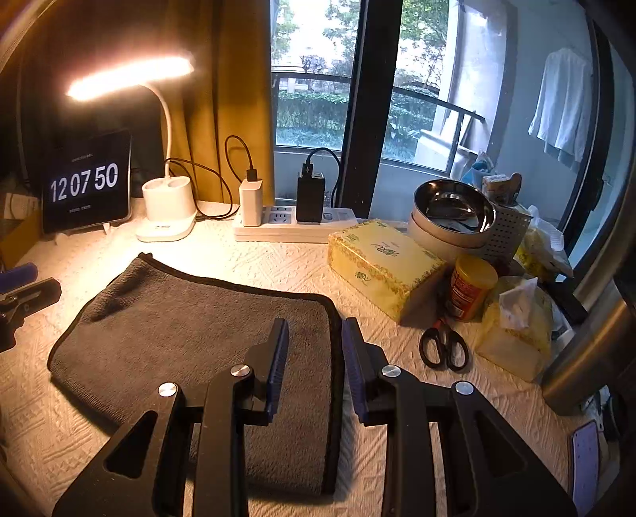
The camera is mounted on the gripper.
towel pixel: <191, 330>
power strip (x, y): <294, 227>
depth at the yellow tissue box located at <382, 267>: 9.8 in
